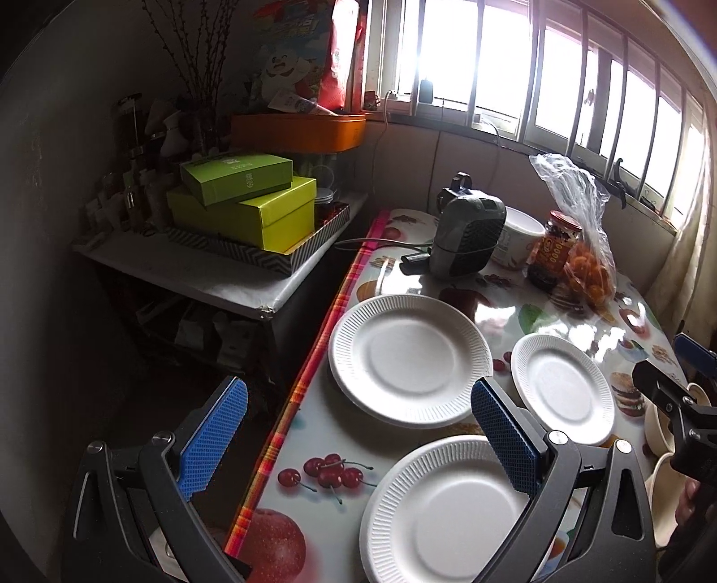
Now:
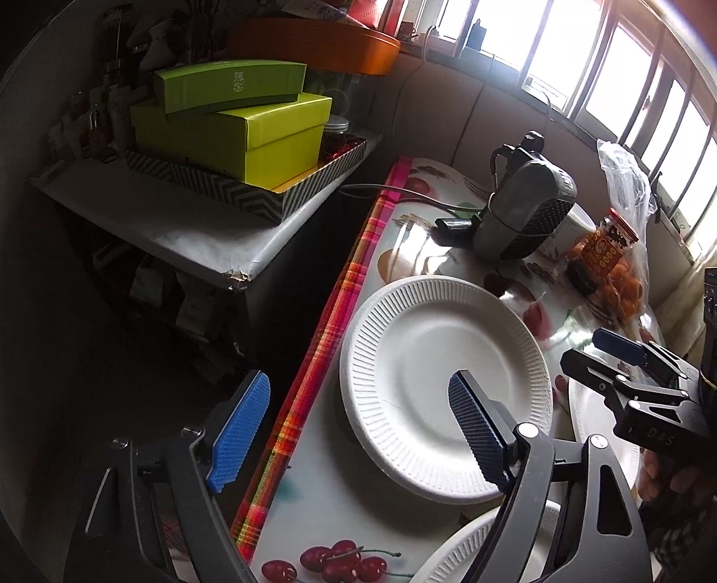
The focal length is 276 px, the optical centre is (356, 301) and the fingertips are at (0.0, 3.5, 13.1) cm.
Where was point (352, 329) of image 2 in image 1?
[334, 331]
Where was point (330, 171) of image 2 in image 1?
[323, 233]
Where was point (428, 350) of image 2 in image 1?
[389, 339]
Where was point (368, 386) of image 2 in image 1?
[347, 362]
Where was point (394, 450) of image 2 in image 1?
[369, 398]
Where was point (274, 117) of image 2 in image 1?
[278, 202]
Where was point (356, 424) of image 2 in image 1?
[341, 384]
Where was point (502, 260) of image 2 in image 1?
[454, 277]
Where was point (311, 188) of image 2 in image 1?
[310, 247]
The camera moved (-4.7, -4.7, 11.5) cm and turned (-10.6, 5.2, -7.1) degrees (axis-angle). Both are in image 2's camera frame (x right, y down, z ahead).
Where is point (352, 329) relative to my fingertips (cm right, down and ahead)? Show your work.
Same point in image 1: (334, 331)
Lens distortion: small
With the camera's turn undone = (334, 331) rotated by (10.6, -5.2, 7.1) degrees = (308, 275)
Disparity in y = 275 − 329 = -54 px
Pixels from centre = 275 − 301 = -26 px
Depth = (focal length × move down − pixels from centre × move ahead) / disparity = (276 × (-4.7) − (-26) × 11.5) / (-54) = (-1297.2 − (-299)) / (-54) = -998.2 / (-54) = 18.5 cm
Right of the camera = (x − centre x) × depth / focal length = (352 − 356) × 18.5 / 276 = -0.3 cm
Down from the camera = (y − centre y) × depth / focal length = (329 − 301) × 18.5 / 276 = 1.9 cm
From the fingertips = (right, down, depth) − fingertips = (-0.3, 1.9, 18.5) − (0.0, 3.5, 13.1) = (-0.3, -1.6, 5.4) cm
If I closed now, would that point be between the fingertips? no
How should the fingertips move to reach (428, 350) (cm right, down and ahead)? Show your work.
Same point in image 1: (389, 339)
Lens distortion: small
With the camera's turn undone = (389, 339) rotated by (10.6, -5.2, 7.1) degrees = (362, 290)
Disparity in x = 362 − 428 = -66 px
Pixels from centre = 362 − 356 = 6 px
Depth = (focal length × move right − pixels from centre × move ahead) / disparity = (276 × (-4.7) − 6 × 11.5) / (-66) = (-1297.2 − 69) / (-66) = -1366.2 / (-66) = 20.7 cm
Right of the camera ≈ 5.6 cm
Down from the camera ≈ 3.9 cm
From the fingertips = (right, down, depth) − fingertips = (5.6, 3.9, 20.7) − (0.0, 3.5, 13.1) = (5.6, 0.4, 7.6) cm
If I closed now, would that point be between the fingertips? no
